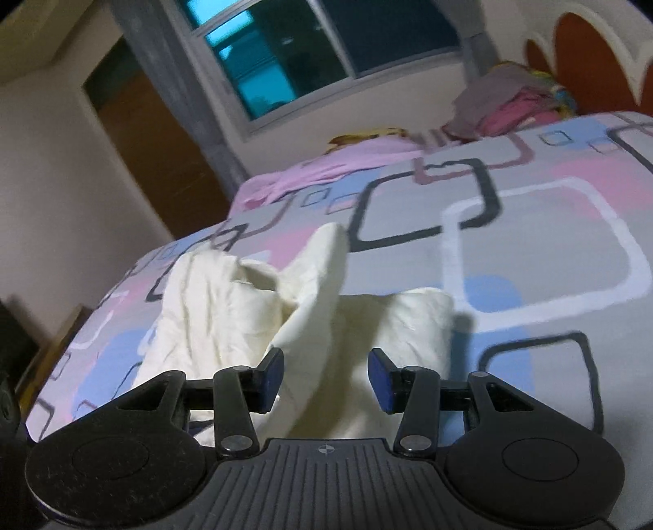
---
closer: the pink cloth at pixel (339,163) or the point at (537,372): the point at (537,372)
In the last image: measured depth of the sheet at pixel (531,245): 0.297 metres
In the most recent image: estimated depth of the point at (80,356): 0.635 metres
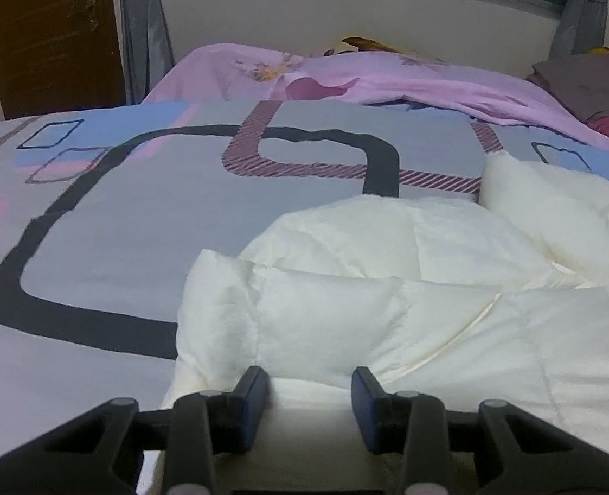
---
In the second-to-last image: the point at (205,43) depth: 1.533 metres
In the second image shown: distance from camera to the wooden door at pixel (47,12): 1.388 metres
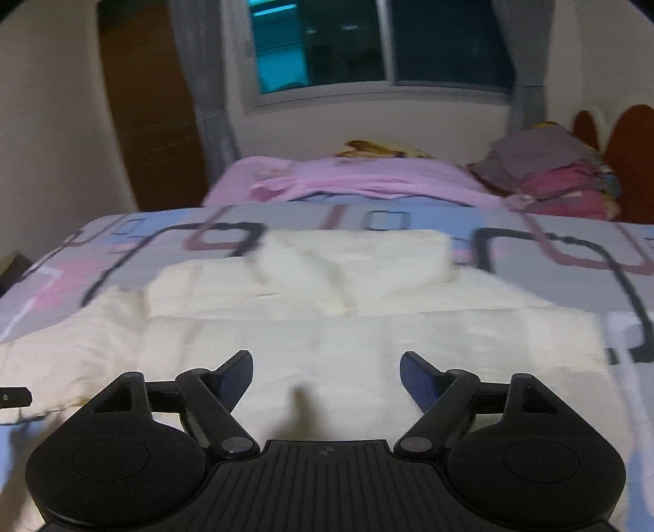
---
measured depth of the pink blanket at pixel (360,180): 0.646 metres
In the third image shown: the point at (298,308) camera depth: 0.289 metres
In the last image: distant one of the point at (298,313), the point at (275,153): the point at (275,153)
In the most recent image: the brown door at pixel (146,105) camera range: 1.632 metres
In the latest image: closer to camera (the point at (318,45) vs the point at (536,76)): the point at (536,76)
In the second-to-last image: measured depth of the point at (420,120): 0.400 metres
